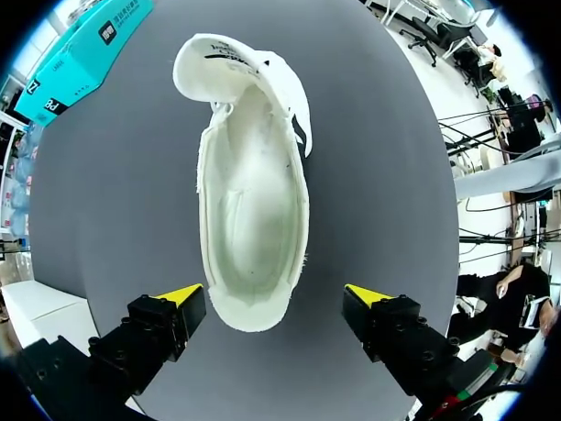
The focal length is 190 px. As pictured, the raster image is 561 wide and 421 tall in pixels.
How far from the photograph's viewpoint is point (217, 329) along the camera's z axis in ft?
0.645

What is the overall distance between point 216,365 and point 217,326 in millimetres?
71

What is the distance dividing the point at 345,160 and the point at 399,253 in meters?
0.150

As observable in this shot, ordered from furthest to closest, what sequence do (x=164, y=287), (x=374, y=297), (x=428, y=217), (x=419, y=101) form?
(x=419, y=101) → (x=428, y=217) → (x=164, y=287) → (x=374, y=297)

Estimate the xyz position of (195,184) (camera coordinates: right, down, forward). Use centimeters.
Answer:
(-9.8, -3.0, 20.9)

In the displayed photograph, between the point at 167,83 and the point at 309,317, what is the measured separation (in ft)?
1.285

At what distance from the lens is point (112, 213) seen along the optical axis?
191mm

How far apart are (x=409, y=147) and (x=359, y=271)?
0.693 ft

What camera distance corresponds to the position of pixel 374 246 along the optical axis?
0.750 ft

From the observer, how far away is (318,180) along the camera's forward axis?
226 millimetres

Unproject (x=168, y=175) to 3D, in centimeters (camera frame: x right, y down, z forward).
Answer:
(-13.7, -4.3, 20.6)

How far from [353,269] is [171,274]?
22.3cm

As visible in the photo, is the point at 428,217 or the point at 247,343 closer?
the point at 247,343

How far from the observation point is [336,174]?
230 mm

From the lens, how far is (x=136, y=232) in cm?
19.4

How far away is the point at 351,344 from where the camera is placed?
0.703 ft

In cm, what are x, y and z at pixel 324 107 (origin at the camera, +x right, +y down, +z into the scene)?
(6.1, -14.2, 23.7)

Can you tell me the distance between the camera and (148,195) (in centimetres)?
20.1

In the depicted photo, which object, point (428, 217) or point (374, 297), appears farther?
point (428, 217)

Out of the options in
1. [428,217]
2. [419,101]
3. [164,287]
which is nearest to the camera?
[164,287]

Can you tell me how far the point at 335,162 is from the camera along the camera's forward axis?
0.231 meters

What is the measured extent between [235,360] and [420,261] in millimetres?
306
